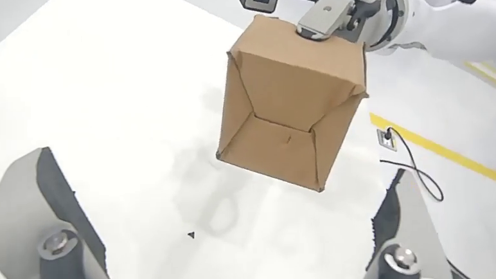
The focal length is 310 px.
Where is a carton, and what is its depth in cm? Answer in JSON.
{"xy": [292, 101], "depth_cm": 17.8}
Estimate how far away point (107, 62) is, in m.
0.416
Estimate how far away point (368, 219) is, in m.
0.458
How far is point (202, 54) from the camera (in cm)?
51.0
